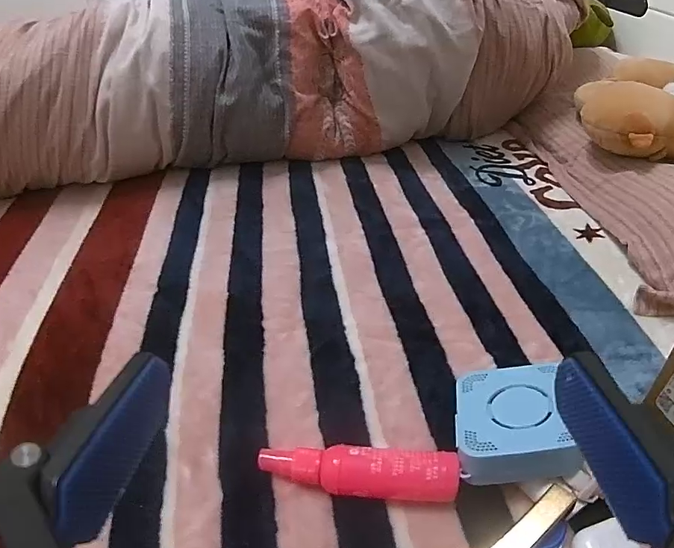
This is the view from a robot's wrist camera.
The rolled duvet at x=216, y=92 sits 50.9 centimeters from the camera.
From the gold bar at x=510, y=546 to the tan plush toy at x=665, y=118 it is 51.0 centimeters.
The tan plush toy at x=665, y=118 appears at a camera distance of 43.2 centimeters.
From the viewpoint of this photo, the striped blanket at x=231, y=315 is 38.3 centimeters away.
